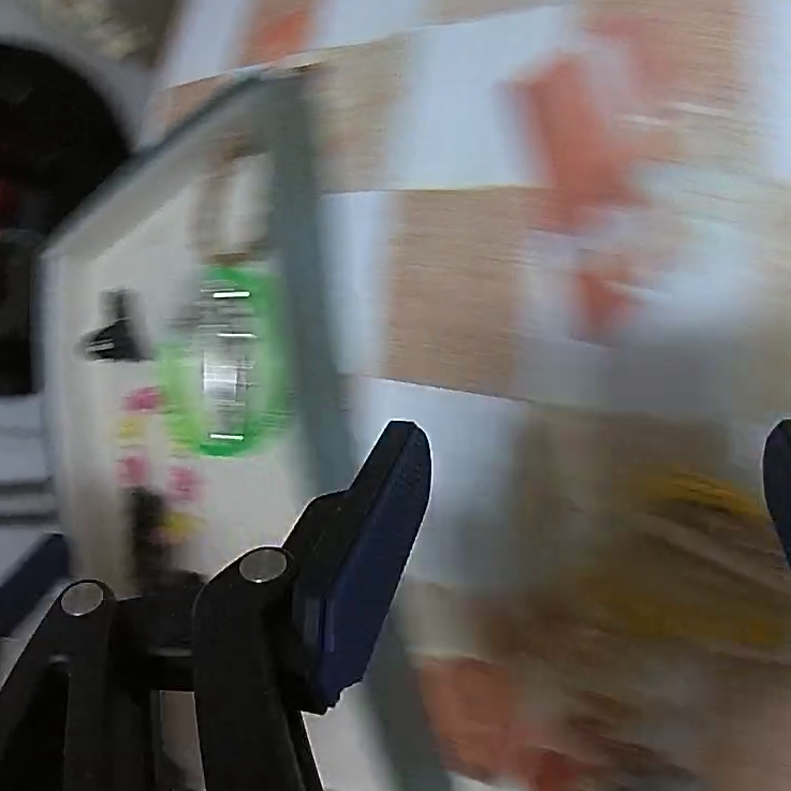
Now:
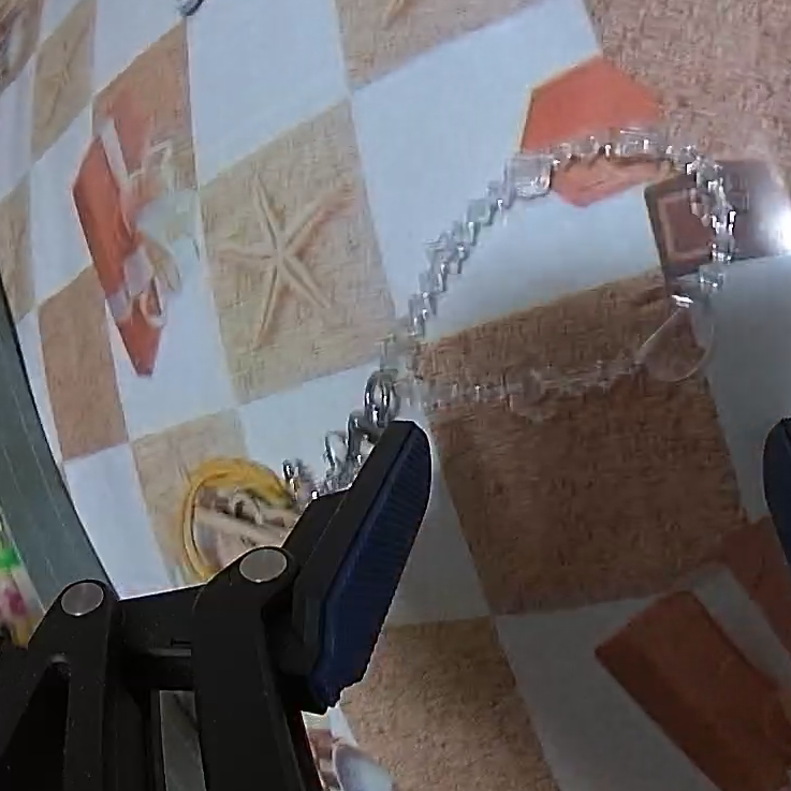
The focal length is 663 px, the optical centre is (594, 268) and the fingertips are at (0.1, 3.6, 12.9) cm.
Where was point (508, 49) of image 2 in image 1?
out of view
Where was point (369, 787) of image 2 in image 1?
out of view
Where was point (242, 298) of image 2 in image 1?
out of view
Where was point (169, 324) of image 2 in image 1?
[668, 306]
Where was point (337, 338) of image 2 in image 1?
out of view
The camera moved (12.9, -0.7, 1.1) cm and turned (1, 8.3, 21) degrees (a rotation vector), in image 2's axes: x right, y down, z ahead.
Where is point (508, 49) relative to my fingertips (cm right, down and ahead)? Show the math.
Same point in image 1: out of view, so can't triangulate
Estimated depth ≈ 14.5 cm
Right of the camera ≈ -2.0 cm
Down from the camera ≈ -5.0 cm
From the fingertips = (right, down, depth) - fingertips = (-2.0, -5.0, 14.5) - (0.1, 3.6, 12.9) = (-2.1, -8.6, 1.6) cm
If I closed now, would that point be between the fingertips? no
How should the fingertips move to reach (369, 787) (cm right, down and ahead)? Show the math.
Same point in image 1: out of view, so can't triangulate
Estimated depth ≈ 14.9 cm
Right of the camera ≈ -7.0 cm
Down from the camera ≈ 16.1 cm
From the fingertips = (right, down, depth) - fingertips = (-7.0, 16.1, 14.9) - (0.1, 3.6, 12.9) = (-7.1, 12.5, 2.0) cm
If I closed now, would that point be between the fingertips? no
